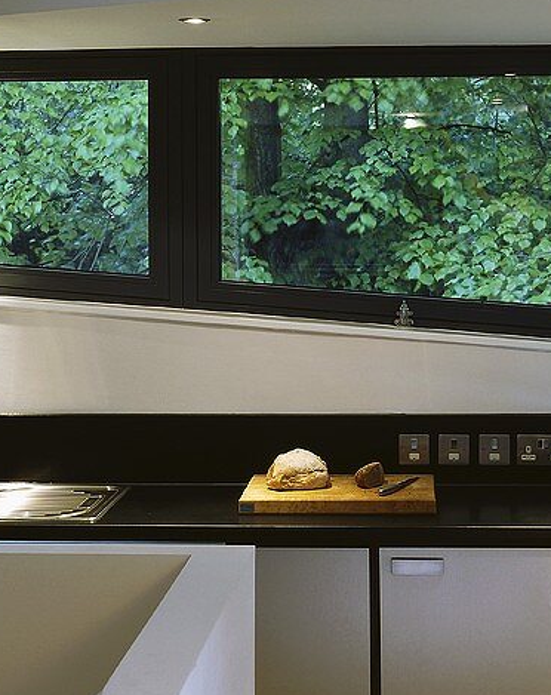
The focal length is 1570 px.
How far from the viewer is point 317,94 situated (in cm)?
461

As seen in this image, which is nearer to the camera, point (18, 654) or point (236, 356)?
point (18, 654)

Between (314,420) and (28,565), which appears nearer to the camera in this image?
(28,565)

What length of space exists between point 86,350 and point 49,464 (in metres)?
0.35

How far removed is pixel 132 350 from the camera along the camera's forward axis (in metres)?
4.56

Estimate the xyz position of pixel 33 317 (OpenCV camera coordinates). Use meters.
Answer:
(-0.71, -0.09, 4.57)

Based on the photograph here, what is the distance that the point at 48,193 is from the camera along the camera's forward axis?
471 cm

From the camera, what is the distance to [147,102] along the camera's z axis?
15.2 ft

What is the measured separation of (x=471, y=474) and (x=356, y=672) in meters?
0.77

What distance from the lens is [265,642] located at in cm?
404

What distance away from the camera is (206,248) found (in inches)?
183

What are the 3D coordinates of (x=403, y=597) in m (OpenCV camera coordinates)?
(0.32, 0.63, 4.02)

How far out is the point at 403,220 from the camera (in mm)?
4582

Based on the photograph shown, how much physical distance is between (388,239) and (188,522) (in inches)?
43.6

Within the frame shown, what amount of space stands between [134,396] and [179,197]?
607mm

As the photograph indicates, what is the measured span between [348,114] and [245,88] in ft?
1.04

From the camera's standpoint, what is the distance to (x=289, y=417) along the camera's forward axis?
456cm

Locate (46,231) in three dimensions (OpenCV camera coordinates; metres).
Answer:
(-0.69, -0.35, 4.71)

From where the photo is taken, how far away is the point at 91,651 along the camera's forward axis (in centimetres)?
290

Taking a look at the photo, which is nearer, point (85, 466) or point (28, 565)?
point (28, 565)

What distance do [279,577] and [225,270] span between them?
1045mm
